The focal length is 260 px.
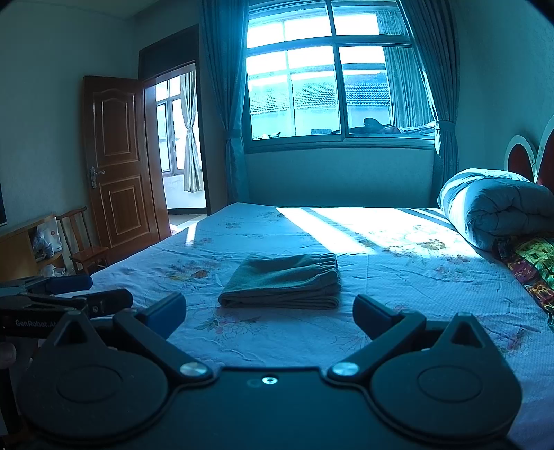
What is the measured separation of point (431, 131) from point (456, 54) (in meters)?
0.76

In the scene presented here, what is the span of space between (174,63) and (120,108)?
0.71m

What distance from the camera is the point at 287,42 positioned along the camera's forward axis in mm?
1744

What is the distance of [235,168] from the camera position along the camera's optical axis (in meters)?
2.01

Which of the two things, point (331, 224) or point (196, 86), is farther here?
point (196, 86)

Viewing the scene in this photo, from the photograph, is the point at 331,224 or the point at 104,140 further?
the point at 104,140

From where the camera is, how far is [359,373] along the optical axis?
0.06 meters

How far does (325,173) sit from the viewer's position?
194.3 centimetres

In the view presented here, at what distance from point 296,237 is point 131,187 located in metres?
2.04

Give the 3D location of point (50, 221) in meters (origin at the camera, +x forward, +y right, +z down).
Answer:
(1.449, -1.726, -0.117)

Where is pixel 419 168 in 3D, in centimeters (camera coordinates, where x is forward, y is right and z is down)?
(171.7, 114.6, -53.1)

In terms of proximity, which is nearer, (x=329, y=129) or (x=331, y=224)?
(x=331, y=224)

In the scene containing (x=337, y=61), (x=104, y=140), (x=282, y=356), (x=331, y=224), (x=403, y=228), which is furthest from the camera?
(x=104, y=140)

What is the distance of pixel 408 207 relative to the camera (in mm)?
1807

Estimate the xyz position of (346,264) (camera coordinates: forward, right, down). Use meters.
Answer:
(0.785, 0.234, 0.089)

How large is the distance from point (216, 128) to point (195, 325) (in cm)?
189.7

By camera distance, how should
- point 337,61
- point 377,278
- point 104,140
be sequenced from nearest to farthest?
1. point 377,278
2. point 337,61
3. point 104,140

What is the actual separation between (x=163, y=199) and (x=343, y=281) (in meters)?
2.58

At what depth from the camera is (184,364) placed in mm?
60

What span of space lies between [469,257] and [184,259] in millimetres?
1052

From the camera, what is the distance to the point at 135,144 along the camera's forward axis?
228.5cm

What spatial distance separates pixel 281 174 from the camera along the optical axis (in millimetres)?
2050

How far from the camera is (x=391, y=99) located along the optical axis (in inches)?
74.15
